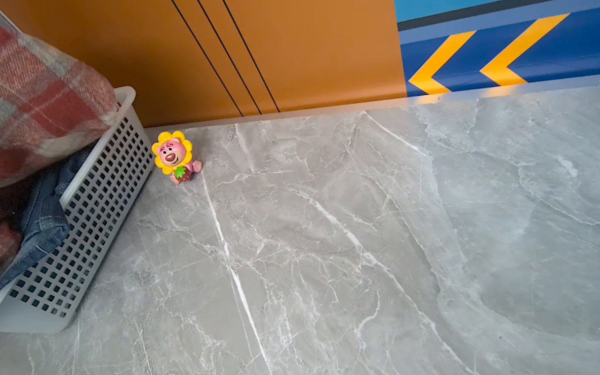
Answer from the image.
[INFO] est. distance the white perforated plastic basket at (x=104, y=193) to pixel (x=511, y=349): 18.9in
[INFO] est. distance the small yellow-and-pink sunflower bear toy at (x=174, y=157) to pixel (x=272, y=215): 6.9in
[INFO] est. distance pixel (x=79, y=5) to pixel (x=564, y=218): 25.4in
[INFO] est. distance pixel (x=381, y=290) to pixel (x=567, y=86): 11.2in
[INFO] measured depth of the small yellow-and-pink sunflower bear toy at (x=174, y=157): 18.6in
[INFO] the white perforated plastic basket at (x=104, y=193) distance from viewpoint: 17.8in
